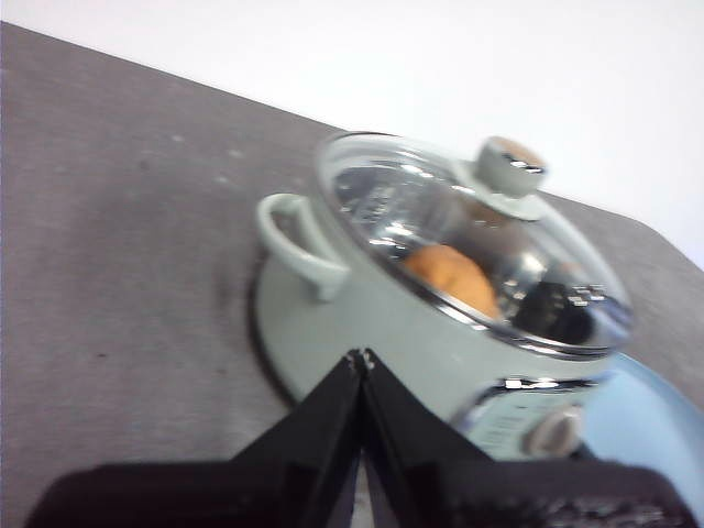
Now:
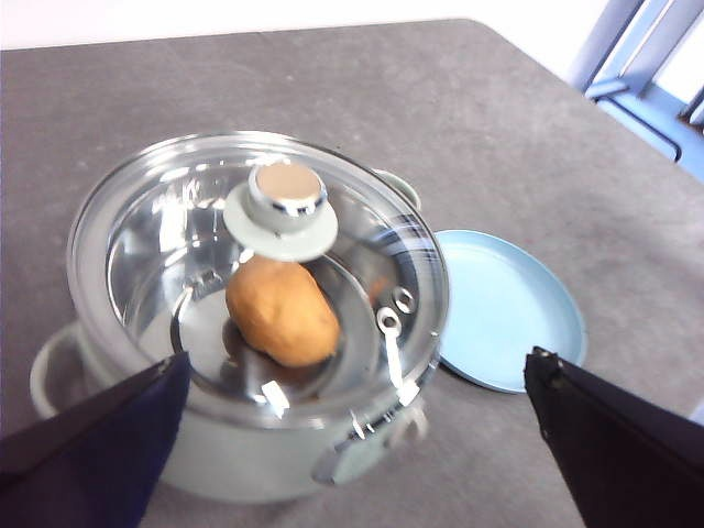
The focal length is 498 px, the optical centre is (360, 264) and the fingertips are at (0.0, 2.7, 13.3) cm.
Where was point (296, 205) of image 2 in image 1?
[523, 164]
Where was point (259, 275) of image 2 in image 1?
[439, 253]
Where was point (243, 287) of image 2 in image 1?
[423, 257]
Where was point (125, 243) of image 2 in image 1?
[345, 185]
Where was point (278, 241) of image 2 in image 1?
[493, 194]
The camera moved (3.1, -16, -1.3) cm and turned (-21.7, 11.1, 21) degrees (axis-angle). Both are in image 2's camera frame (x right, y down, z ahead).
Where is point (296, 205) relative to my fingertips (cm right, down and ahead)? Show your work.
In image 1: (523, 164)
Lens distortion: small
Without the rotation = (523, 164) rotated by (21.7, -11.1, -21) degrees = (352, -93)
Disparity in y = -93 - 205 = -298 px
Pixels from centre = -93 - 264 = -357 px
Depth = (focal length * move down - pixels from centre * move ahead) / disparity = (498 * (-16) - (-357) * (-1.3)) / (-298) = (-7968 - 464.1) / (-298) = -8432.1 / (-298) = 28.3 cm
Right of the camera = (x - centre x) * depth / focal length = (296 - 360) * 28.3 / 498 = -3.6 cm
Down from the camera = (y - centre y) * depth / focal length = (205 - 264) * 28.3 / 498 = -3.4 cm
Offset = (right, down, depth) - fingertips = (-3.6, -3.4, 28.3) - (0.0, 2.7, 13.3) = (-3.6, -6.1, 15.0) cm
Would closing now pinch that exact spot? no
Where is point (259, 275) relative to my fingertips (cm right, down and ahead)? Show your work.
In image 1: (439, 253)
Lens distortion: small
Without the rotation = (439, 253) rotated by (21.7, -11.1, -21) degrees = (299, 45)
Disparity in y = 45 - 275 = -230 px
Pixels from centre = 45 - 264 = -219 px
Depth = (focal length * move down - pixels from centre * move ahead) / disparity = (498 * (-16) - (-219) * (-1.3)) / (-230) = (-7968 - 284.7) / (-230) = -8252.7 / (-230) = 35.9 cm
Right of the camera = (x - centre x) * depth / focal length = (259 - 360) * 35.9 / 498 = -7.3 cm
Down from the camera = (y - centre y) * depth / focal length = (275 - 264) * 35.9 / 498 = 0.8 cm
Offset = (right, down, depth) - fingertips = (-7.3, 0.8, 35.9) - (0.0, 2.7, 13.3) = (-7.3, -1.9, 22.6) cm
Would closing now pinch that exact spot? no
